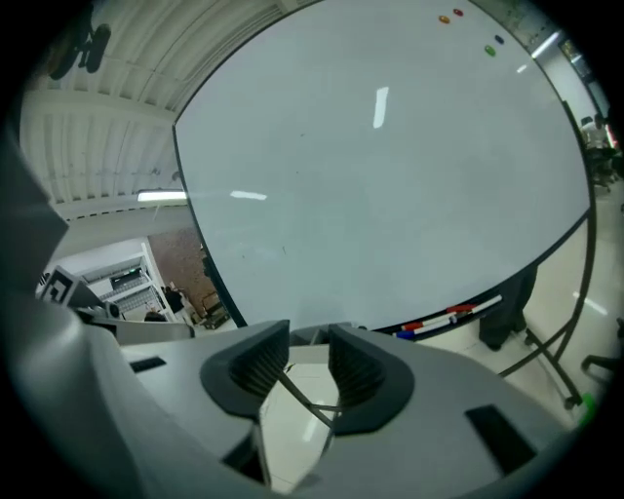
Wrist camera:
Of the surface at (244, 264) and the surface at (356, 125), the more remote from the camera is the surface at (244, 264).
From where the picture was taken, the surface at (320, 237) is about 10.5 inches away.
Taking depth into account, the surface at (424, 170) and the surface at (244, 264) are 16.5 inches apart.
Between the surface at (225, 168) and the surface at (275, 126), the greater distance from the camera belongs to the surface at (225, 168).
